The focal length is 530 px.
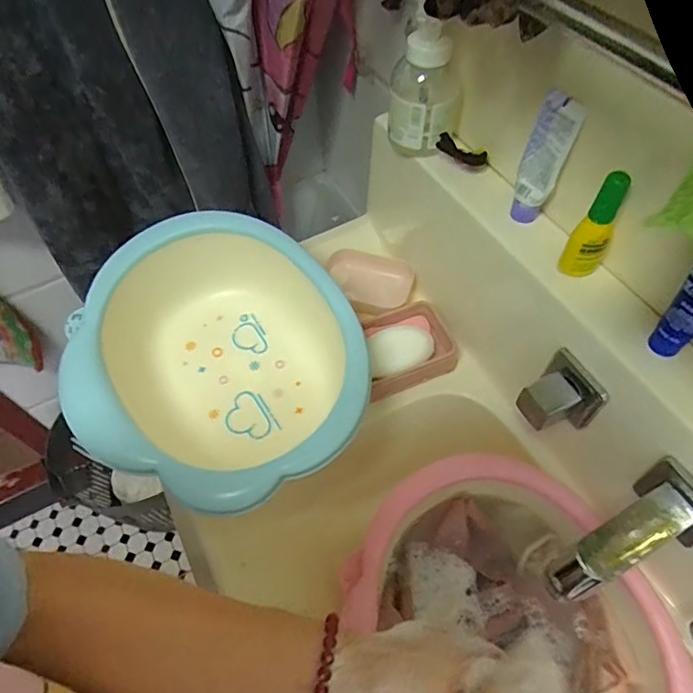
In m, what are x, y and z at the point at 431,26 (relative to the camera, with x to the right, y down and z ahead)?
(0.075, -0.286, 0.471)

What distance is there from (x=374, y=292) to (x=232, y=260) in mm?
197

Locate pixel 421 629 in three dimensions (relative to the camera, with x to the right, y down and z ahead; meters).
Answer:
(0.047, 0.178, 0.332)

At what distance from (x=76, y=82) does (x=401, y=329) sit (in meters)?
0.511

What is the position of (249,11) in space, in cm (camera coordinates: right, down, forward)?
(-12.0, -41.2, 64.9)

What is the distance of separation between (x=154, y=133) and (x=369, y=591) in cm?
67.4

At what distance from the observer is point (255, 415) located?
1.931ft

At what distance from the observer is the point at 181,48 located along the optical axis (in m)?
0.678

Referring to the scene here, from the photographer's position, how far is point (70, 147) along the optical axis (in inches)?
28.74

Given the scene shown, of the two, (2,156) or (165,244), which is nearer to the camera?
(165,244)

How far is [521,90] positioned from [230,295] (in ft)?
1.256

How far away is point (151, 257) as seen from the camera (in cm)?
57.8

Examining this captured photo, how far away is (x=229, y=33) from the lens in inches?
26.07

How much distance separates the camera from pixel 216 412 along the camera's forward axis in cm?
59.2

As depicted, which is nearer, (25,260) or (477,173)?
(477,173)

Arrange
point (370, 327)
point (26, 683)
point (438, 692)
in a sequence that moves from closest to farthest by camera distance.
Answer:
point (26, 683)
point (438, 692)
point (370, 327)

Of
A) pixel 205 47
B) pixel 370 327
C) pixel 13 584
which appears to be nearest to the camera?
pixel 13 584

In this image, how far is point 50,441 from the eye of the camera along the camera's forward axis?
122.2 cm

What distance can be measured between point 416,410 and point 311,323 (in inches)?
6.30

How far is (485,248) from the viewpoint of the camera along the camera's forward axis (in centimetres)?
65.2

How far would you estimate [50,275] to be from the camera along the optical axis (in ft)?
3.128

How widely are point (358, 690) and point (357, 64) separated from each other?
737 millimetres
